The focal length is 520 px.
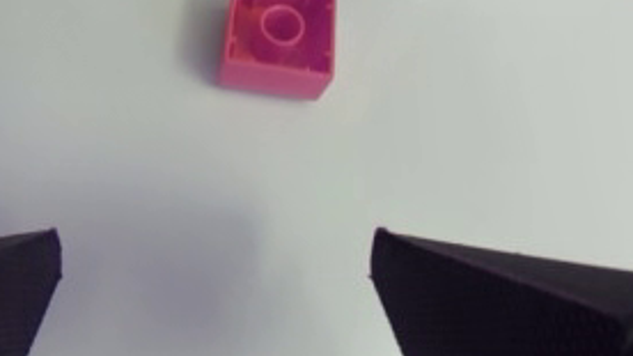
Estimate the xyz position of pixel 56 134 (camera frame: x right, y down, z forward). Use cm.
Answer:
(-7.8, -1.2, 14.3)

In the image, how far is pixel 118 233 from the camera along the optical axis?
143 mm

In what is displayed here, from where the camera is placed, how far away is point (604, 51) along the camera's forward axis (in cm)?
21.1

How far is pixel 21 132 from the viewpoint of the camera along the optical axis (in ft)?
0.46

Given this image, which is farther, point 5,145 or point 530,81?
point 530,81

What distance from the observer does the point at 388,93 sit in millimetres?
175

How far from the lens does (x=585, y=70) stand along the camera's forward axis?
0.20m

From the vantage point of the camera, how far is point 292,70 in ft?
0.49

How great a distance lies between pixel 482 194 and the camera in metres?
0.18

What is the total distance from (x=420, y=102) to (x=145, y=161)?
9.4 cm

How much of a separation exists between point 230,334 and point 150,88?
0.258 feet

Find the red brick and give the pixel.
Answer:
[278, 31]

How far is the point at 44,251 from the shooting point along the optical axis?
0.309 ft

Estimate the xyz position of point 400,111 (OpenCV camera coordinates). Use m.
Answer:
(0.029, -0.022, 0.175)

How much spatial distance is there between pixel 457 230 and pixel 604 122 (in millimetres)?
92

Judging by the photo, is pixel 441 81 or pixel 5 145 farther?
pixel 441 81

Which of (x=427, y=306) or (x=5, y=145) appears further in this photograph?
(x=5, y=145)

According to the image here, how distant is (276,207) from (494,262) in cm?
9.0
